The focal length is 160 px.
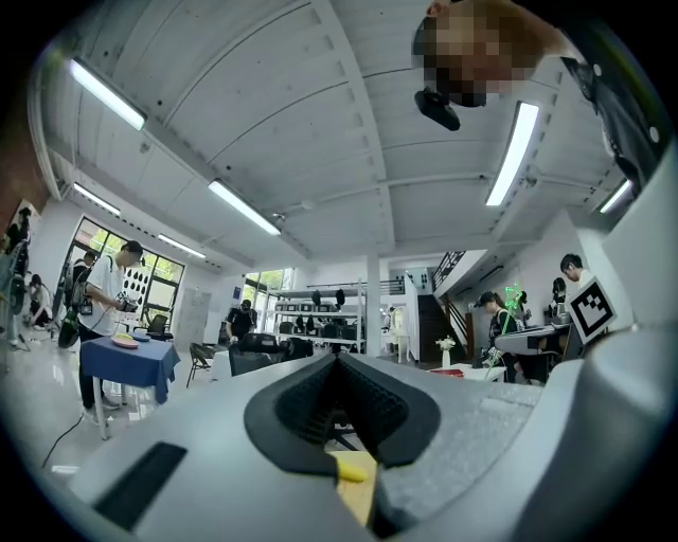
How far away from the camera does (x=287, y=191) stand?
2025 millimetres

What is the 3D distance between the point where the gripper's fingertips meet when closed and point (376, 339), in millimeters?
2893

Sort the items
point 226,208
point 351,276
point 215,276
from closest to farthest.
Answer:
1. point 226,208
2. point 215,276
3. point 351,276

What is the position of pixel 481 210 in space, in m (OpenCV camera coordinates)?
(2.306, -1.015, 1.995)

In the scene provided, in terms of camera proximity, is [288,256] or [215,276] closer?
[288,256]

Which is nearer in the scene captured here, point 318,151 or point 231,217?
point 318,151

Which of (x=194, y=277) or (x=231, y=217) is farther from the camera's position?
(x=194, y=277)

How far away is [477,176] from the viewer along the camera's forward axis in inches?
51.89

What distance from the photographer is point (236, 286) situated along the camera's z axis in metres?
5.315

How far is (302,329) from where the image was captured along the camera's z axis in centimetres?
287.5

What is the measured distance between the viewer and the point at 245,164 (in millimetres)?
1574

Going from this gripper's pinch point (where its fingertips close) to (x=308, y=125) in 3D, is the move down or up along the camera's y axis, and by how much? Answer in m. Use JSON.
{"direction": "up", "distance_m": 1.475}

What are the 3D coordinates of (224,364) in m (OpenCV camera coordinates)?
(-1.666, 1.340, 1.841)

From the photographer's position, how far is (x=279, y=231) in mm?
2314

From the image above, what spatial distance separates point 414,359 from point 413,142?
5.025 m

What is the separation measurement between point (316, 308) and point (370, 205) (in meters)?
1.980

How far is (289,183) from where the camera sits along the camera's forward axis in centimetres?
190.9

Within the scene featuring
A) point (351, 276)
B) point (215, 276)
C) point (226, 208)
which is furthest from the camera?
point (351, 276)

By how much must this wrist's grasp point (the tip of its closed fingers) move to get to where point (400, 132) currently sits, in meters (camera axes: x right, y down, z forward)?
(0.600, -1.430, 1.111)

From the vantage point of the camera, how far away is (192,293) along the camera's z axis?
12.743 ft

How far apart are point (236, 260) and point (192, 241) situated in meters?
1.230

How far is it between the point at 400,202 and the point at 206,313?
19.790 feet

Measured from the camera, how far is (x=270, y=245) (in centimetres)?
345.7

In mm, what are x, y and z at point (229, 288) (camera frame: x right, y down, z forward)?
(-3955, 576, 5117)

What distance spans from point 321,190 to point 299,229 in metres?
1.049

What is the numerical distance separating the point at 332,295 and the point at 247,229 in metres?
2.116

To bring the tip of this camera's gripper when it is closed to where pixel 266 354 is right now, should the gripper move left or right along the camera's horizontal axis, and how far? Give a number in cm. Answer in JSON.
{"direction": "left", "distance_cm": 65.0}
